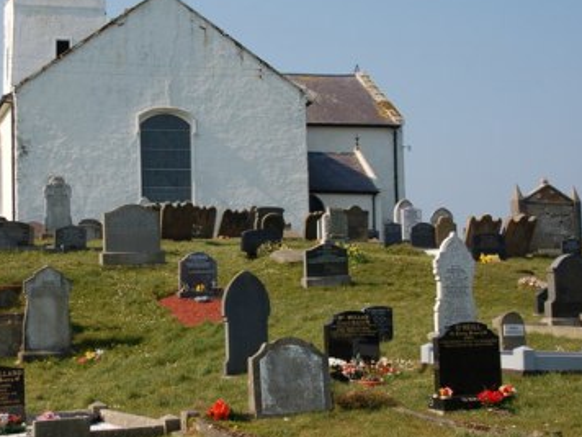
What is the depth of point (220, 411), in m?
13.12
